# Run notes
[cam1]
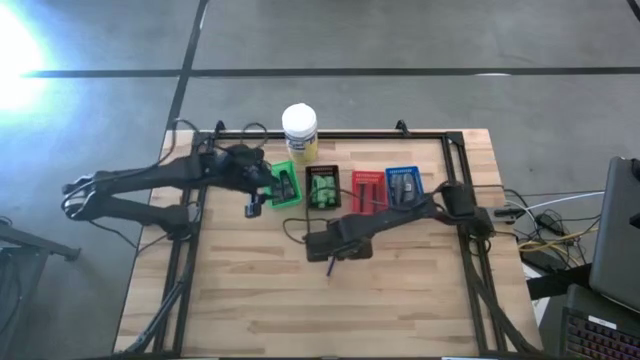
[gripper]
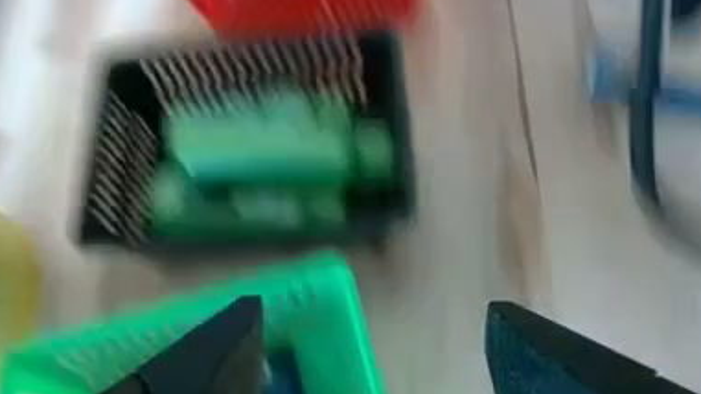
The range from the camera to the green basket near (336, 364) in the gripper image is 0.27 meters.
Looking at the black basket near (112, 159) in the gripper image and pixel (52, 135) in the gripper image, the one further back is pixel (52, 135) in the gripper image.
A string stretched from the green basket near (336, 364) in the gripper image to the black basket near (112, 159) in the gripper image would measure 0.15 meters.
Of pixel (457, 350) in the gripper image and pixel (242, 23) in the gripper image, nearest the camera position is pixel (457, 350) in the gripper image.
